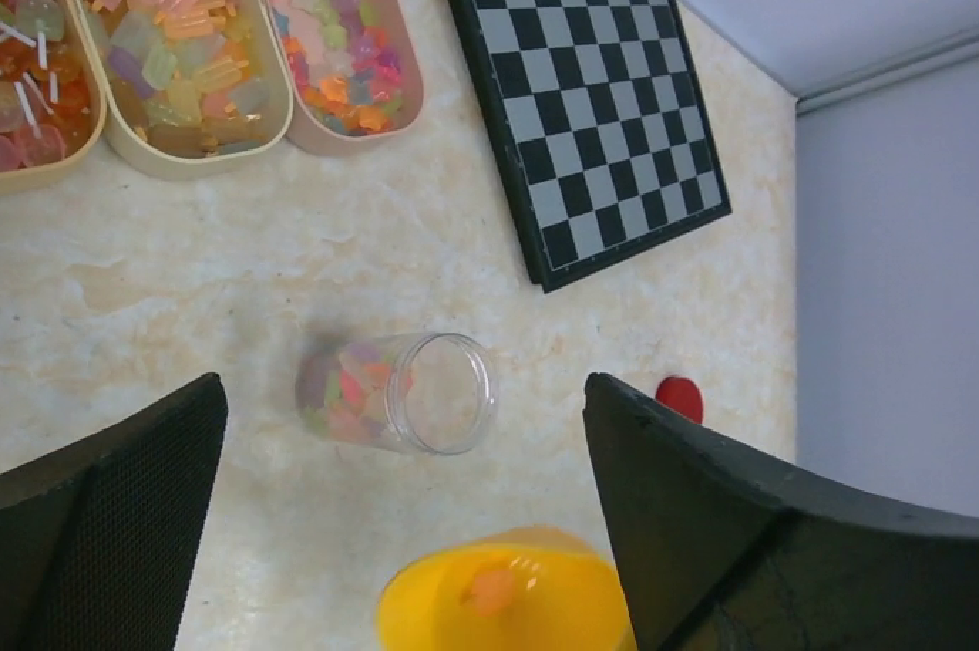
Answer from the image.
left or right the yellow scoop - Right.
